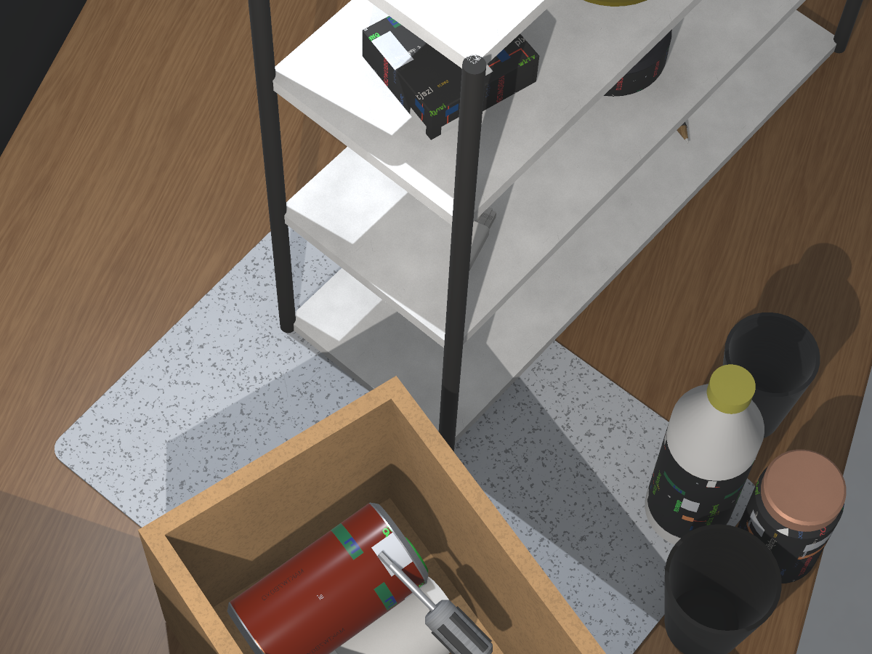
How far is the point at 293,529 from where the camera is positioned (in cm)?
132.4

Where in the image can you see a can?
[329, 588]

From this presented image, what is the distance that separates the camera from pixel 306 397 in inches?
56.47

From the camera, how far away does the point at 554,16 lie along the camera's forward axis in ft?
3.943

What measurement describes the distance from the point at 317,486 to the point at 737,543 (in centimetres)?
29.6

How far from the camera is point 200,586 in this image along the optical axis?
1.302 metres

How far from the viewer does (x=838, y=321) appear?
4.862 ft

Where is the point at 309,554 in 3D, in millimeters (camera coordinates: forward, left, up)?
(1221, 83, -149)

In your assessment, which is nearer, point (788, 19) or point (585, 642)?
point (585, 642)

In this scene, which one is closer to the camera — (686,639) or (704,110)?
(686,639)

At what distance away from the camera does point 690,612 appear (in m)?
1.355

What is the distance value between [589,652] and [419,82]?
1.212ft

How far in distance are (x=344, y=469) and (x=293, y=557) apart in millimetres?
88

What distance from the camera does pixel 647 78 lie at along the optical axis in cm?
135.7

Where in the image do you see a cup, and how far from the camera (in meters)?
(719, 588), 1.359 meters

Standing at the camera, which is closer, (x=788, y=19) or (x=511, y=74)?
(x=511, y=74)

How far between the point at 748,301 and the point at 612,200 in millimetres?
137

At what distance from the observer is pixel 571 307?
1466 millimetres

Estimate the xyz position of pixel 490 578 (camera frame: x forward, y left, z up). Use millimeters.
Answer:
(1261, -37, -170)
